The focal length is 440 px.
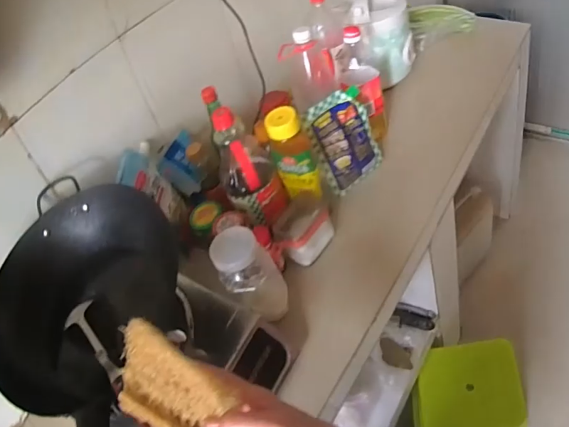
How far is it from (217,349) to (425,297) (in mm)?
578

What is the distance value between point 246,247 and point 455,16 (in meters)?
0.94

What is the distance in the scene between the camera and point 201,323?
623 mm

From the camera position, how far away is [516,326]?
4.262 ft

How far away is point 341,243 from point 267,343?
252 millimetres

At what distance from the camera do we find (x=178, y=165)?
869 millimetres

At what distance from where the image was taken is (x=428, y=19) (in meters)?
1.09

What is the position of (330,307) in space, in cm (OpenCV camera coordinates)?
(6.8, 14.7, 68.4)

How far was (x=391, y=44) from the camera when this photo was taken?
92.1cm

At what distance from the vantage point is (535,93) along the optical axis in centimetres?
167.6

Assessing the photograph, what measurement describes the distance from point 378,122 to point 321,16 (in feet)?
0.81

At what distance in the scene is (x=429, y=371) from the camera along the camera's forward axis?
0.99 meters

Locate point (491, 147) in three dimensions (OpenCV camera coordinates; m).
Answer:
(0.666, -0.211, 1.294)

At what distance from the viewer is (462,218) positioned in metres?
1.32

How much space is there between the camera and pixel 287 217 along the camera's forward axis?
74.9 cm

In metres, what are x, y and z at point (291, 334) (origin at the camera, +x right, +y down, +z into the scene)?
(0.002, 0.181, 0.653)

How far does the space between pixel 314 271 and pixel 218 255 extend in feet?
0.63
